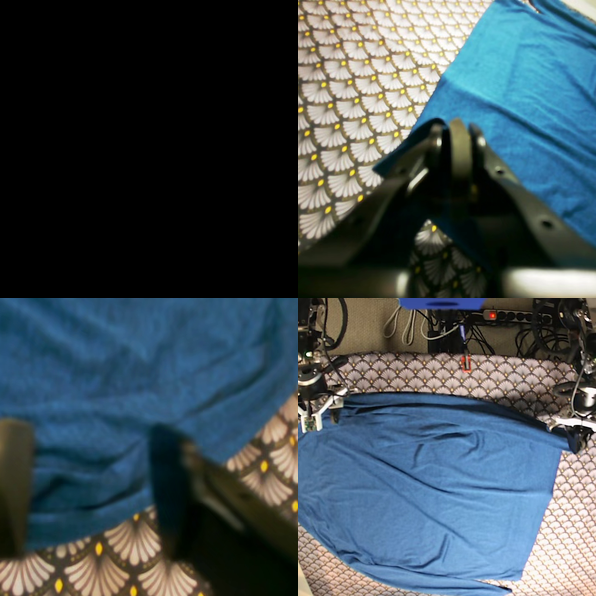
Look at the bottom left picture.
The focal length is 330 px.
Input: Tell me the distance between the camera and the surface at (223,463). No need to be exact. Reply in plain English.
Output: Looking through the camera, the surface at (223,463) is about 20 cm away.
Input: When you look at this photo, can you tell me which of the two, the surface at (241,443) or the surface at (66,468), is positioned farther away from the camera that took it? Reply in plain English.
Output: Ranking the surface at (241,443) and the surface at (66,468) by depth, the farther comes out as the surface at (241,443).
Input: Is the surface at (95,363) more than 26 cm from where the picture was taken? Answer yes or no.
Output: no
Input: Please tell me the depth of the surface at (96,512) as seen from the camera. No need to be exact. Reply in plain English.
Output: The depth of the surface at (96,512) is 16 cm.
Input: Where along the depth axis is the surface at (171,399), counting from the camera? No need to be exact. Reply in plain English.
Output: The scene depth at the surface at (171,399) is 19 cm.
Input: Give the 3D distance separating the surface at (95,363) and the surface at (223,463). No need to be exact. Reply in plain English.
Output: A straight line from the surface at (95,363) to the surface at (223,463) would be 9 cm long.
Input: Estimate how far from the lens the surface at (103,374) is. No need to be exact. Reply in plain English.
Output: Relative to the camera, the surface at (103,374) sits at a depth of 18 cm.
